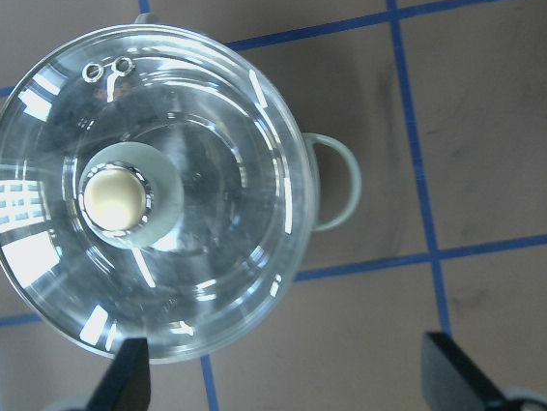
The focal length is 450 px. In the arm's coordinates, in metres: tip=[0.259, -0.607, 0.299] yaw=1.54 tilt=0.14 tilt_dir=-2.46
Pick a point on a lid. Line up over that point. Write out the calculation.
Lid: pixel (151, 202)
Spot straight below the gripper: (287, 263)
Error right in the image: about -0.082 m
Error up in the image: about 0.048 m
Image right, in the arm's axes = (cos(yaw), sin(yaw)) = (cos(1.54), sin(1.54)) = (0.031, 1.000)
Image up, in the arm's axes = (-sin(yaw), cos(yaw)) = (-1.000, 0.031)
Move = error right * image right + error up * image up = -0.082 * (0.031, 1.000) + 0.048 * (-1.000, 0.031) = (-0.051, -0.081) m
Target = tip + move = (0.259, -0.607) + (-0.051, -0.081) = (0.208, -0.688) m
Distance to move = sqrt((-0.051)^2 + (-0.081)^2) = 0.096 m
Lined up to begin with (within 0.02 m)? 0.096 >= 0.02, so no
